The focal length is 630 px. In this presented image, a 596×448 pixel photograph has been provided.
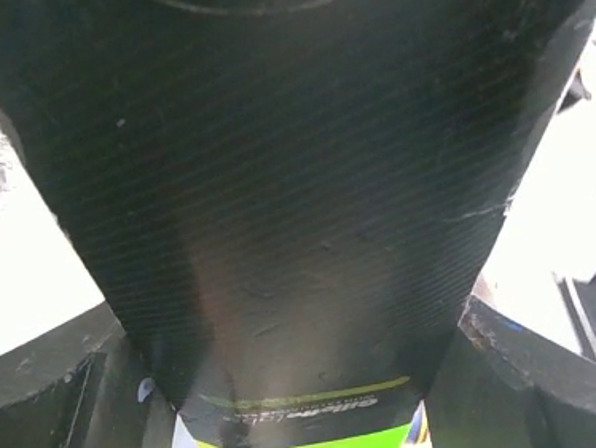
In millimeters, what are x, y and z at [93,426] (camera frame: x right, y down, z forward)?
(-26, 25, 80)

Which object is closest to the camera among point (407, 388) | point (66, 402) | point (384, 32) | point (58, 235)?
point (384, 32)

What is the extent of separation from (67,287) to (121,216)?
0.224 m

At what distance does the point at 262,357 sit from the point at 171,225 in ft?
0.116

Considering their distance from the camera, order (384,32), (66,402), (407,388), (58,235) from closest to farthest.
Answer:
1. (384,32)
2. (66,402)
3. (407,388)
4. (58,235)

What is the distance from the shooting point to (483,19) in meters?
0.051

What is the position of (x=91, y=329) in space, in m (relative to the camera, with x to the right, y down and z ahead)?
(-0.032, 0.016, 0.097)

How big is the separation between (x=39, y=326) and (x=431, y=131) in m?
0.230

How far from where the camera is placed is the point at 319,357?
0.099 m

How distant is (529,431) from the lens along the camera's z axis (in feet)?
0.225

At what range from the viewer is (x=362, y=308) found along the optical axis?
3.44 inches

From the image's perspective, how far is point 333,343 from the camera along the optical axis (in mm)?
95

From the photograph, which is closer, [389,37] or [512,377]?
[389,37]

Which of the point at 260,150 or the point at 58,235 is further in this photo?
the point at 58,235

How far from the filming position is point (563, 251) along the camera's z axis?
516 millimetres

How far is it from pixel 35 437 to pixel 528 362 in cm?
6.0

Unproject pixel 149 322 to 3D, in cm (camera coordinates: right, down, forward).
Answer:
(-2.1, 1.4, 8.8)

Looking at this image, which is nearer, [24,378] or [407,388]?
[24,378]

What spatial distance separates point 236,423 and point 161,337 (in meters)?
0.037

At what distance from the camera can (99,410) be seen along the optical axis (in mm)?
82

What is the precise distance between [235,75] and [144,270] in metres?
0.033

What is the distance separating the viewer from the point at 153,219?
0.069 m

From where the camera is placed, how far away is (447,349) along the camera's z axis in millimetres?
104
